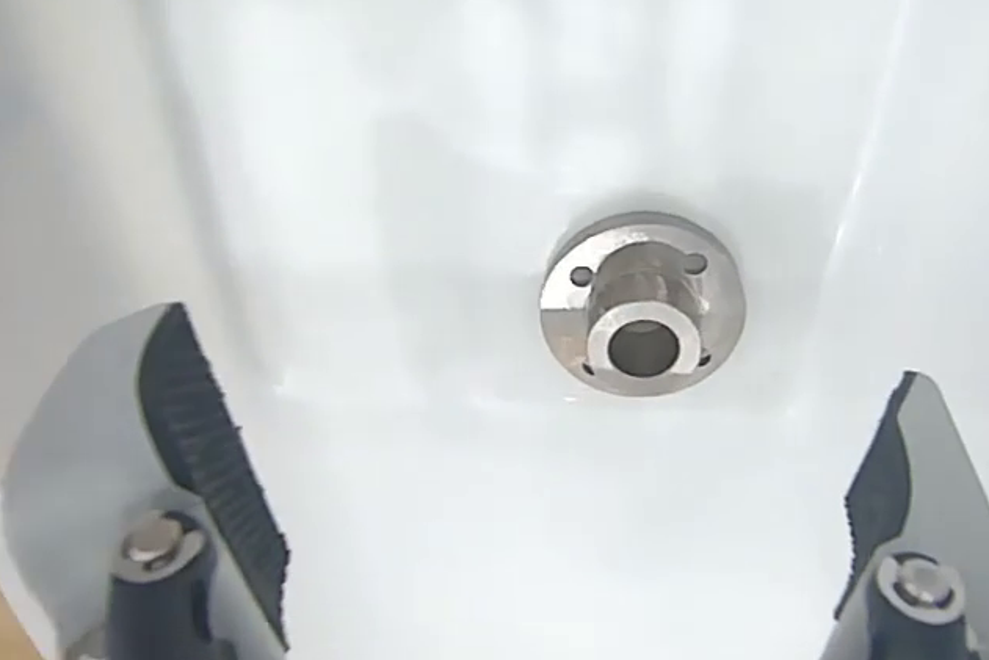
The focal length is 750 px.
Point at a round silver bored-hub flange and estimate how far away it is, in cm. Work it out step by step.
Position in the image: (641, 297)
Edge pixels: (540, 313), (742, 296)
Apparent size = sqrt((742 - 540)**2 + (313 - 296)**2) = 203 px
True size ~ 5.4 cm
Distance = focal length * true size / apparent size = 750 * 5.4 / 203 = 20.0 cm
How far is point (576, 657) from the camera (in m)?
0.312
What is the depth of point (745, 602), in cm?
28.5
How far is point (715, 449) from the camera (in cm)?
24.2
